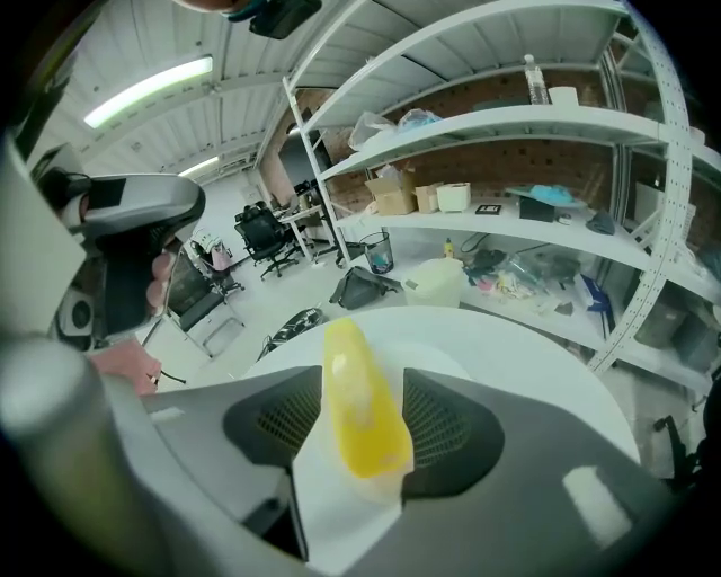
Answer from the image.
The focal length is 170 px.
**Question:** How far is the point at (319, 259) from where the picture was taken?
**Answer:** 8.0ft

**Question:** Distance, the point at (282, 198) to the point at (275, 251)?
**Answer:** 7.3ft

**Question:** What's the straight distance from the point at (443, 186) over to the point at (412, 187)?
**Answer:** 0.6ft

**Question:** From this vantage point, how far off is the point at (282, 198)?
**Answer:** 12.1ft

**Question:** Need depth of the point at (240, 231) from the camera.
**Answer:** 10.4ft

